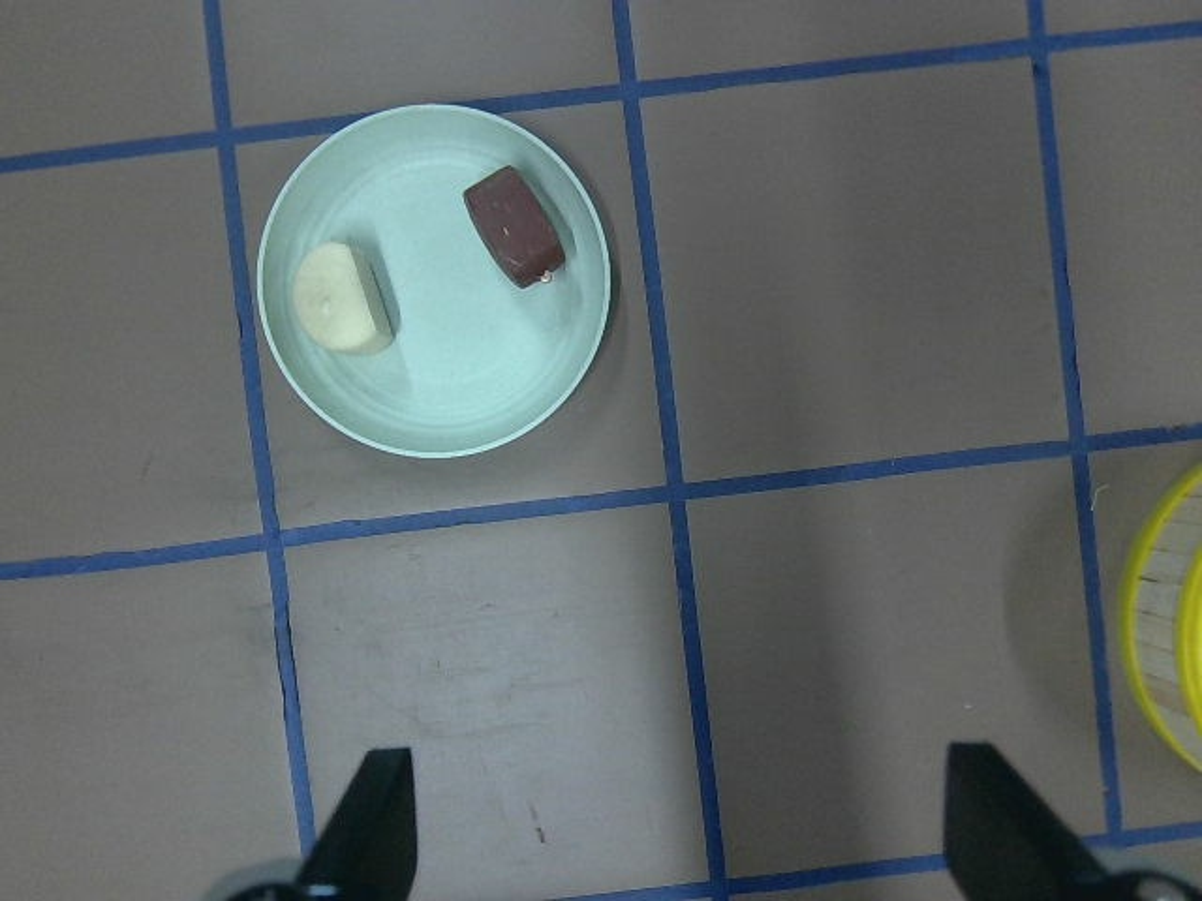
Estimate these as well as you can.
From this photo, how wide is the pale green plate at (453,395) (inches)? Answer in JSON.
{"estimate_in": 7.8}
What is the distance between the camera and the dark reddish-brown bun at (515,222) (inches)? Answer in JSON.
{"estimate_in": 18.6}
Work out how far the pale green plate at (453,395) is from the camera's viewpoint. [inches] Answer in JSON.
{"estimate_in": 20.2}
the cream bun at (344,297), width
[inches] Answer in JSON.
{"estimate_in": 1.8}
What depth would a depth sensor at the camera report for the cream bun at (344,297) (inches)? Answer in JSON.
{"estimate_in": 18.8}
